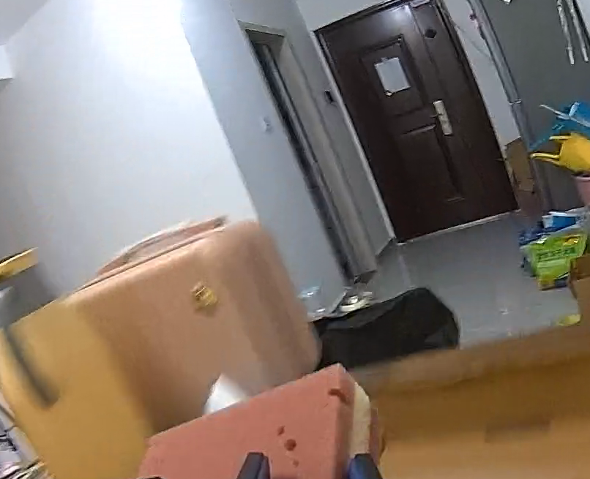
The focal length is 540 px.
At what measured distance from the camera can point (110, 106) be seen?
120.32 inches

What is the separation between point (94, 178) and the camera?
10.574 feet

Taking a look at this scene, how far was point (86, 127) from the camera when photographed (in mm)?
3150

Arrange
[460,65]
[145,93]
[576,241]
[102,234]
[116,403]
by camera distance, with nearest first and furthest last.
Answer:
[116,403] < [576,241] < [145,93] < [102,234] < [460,65]

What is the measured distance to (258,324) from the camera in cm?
59.1

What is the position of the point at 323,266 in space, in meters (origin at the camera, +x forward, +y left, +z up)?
(3.529, -0.186, -0.175)

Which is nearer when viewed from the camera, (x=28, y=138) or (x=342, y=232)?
(x=28, y=138)

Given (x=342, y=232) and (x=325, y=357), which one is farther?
(x=342, y=232)

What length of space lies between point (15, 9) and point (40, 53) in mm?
365

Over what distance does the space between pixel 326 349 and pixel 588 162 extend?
1720 millimetres

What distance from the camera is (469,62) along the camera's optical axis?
432.7 cm

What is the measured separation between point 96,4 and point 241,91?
106.8 centimetres

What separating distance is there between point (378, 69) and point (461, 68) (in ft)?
2.37

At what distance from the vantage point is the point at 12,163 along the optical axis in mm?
3463

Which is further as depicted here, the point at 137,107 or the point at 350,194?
the point at 350,194

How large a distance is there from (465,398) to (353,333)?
0.84 metres

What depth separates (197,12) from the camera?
3.03 m

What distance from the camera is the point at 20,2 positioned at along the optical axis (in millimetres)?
2891

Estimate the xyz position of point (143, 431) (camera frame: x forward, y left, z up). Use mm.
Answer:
(572, 174, -212)

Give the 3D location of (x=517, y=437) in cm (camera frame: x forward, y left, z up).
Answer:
(40.2, -18.5, -15.9)

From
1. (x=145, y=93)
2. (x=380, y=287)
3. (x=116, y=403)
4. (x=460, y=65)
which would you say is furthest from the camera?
(x=460, y=65)

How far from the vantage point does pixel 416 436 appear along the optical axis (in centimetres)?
45.4

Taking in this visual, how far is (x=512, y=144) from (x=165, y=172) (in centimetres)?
266.3
